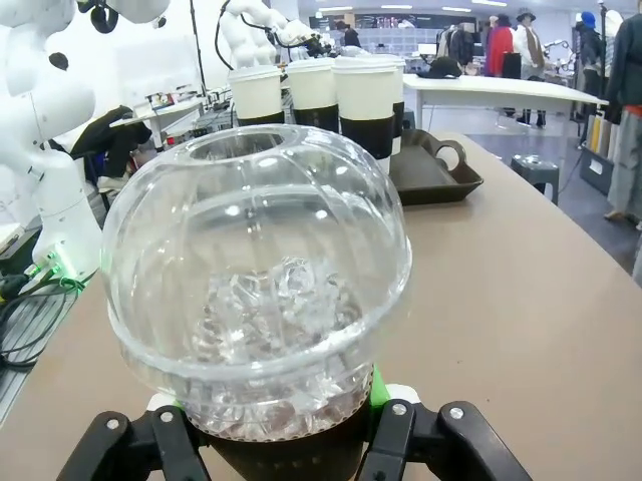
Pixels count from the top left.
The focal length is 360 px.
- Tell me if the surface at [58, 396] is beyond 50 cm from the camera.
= no
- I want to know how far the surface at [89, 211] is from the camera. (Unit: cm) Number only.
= 63
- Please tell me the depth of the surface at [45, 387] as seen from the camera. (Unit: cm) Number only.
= 23
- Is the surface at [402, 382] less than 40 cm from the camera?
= yes
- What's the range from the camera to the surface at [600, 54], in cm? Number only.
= 246
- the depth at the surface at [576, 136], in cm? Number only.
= 366
